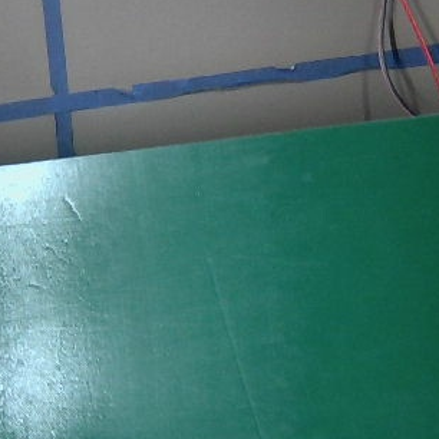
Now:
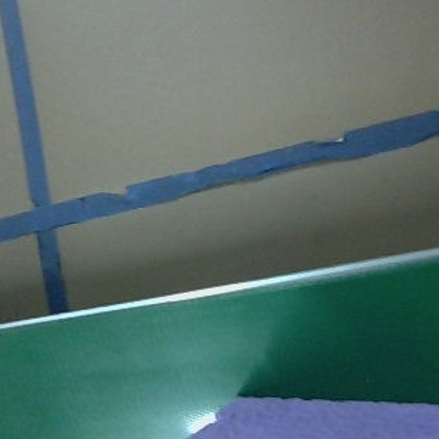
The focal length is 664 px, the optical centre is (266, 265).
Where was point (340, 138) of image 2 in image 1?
[292, 67]
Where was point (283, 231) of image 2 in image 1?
[247, 126]
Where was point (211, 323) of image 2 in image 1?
[224, 159]
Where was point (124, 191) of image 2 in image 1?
[130, 88]
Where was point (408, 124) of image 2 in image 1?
[337, 62]
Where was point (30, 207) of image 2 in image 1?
[51, 94]
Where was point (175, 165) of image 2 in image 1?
[172, 73]
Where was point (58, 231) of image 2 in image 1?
[73, 114]
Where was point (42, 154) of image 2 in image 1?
[65, 54]
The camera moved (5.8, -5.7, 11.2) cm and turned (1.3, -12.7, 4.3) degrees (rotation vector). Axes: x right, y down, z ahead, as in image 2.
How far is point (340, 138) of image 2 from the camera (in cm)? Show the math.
In image 1: (292, 67)
Lens distortion: small
With the camera's turn undone = (292, 67) rotated by (-1.3, 12.7, -4.3) degrees = (427, 70)
Shift in x = 427 − 340 = 87 px
Pixels from centre = 427 − 266 = 161 px
Depth = (focal length × move right − pixels from centre × move ahead) / shift = (664 × 5.8 − 161 × 11.2) / 87 = (3851.2 − 1803.2) / 87 = 2048 / 87 = 23.5 cm
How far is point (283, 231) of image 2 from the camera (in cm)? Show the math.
In image 1: (247, 126)
Lens distortion: small
With the camera's turn undone = (247, 126) rotated by (-1.3, 12.7, -4.3) degrees = (385, 136)
Shift in x = 385 − 283 = 102 px
Pixels from centre = 385 − 266 = 119 px
Depth = (focal length × move right − pixels from centre × move ahead) / shift = (664 × 5.8 − 119 × 11.2) / 102 = (3851.2 − 1332.8) / 102 = 2518.4 / 102 = 24.7 cm
